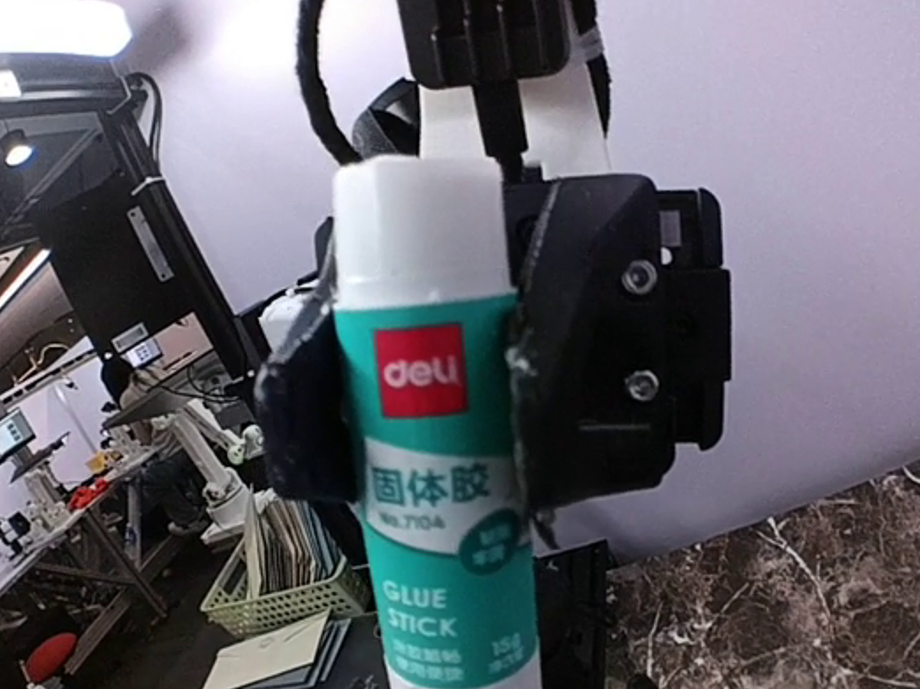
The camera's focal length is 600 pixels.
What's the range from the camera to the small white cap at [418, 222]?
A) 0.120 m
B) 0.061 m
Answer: B) 0.061 m
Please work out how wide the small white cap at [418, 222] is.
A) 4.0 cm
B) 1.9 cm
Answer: B) 1.9 cm
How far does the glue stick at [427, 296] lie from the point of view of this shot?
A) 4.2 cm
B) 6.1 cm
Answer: B) 6.1 cm
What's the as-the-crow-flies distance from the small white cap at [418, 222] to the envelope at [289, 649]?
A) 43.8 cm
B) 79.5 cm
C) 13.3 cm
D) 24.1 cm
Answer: B) 79.5 cm
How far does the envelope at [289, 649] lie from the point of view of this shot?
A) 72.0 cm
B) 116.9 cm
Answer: A) 72.0 cm
